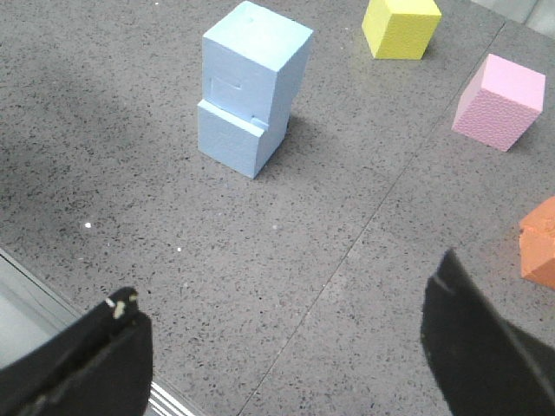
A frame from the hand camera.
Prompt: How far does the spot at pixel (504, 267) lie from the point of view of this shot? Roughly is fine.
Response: It's roughly 37 cm from the lens.

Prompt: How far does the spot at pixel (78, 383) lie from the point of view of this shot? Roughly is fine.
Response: It's roughly 8 cm from the lens.

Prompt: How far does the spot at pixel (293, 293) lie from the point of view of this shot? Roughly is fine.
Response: It's roughly 33 cm from the lens.

